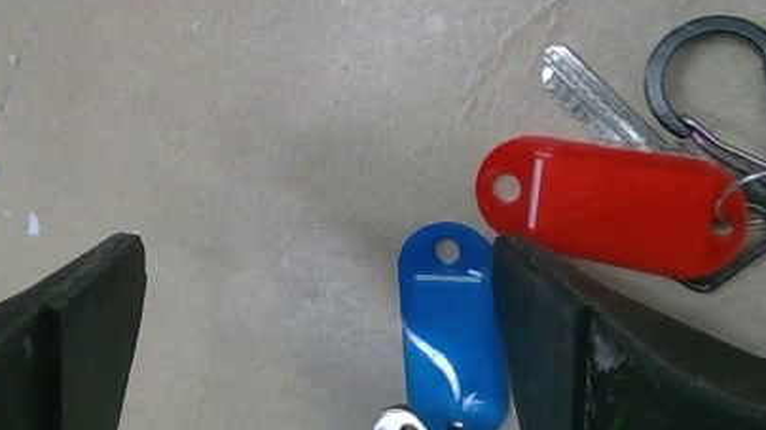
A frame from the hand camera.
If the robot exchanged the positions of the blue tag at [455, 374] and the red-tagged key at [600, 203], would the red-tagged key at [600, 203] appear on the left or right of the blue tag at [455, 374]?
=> left
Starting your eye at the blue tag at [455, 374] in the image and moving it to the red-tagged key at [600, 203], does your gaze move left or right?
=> right
